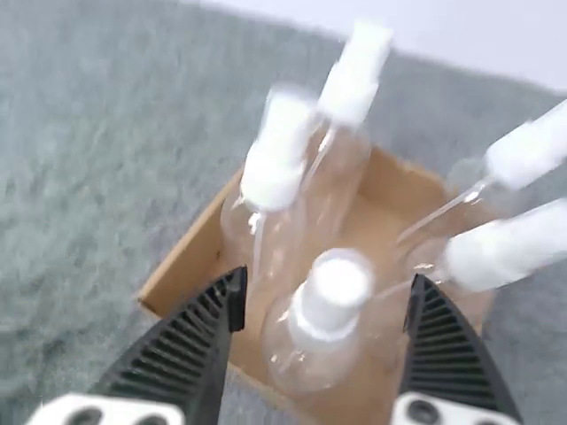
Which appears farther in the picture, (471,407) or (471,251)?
(471,251)

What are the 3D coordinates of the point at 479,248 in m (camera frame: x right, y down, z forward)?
(0.071, 0.013, 0.150)

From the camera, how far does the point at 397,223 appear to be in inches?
12.12

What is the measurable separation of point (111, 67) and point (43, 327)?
23.5cm

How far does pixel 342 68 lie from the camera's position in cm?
17.0

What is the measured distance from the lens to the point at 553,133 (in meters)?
0.15

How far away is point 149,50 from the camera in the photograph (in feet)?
1.25

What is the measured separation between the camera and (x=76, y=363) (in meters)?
0.24

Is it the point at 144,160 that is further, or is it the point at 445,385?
the point at 144,160

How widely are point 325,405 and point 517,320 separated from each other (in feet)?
0.46

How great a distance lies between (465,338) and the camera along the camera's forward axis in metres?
0.10

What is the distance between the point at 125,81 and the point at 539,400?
0.40 metres

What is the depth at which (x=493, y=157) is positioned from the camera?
177mm

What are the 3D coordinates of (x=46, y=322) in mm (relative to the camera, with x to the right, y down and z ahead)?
(-153, 68, 250)

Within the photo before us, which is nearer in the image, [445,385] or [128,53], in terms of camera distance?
[445,385]

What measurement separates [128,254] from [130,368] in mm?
202

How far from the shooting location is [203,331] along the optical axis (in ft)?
0.34

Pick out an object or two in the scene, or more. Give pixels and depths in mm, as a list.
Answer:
- cardboard box (178, 266): 239 mm
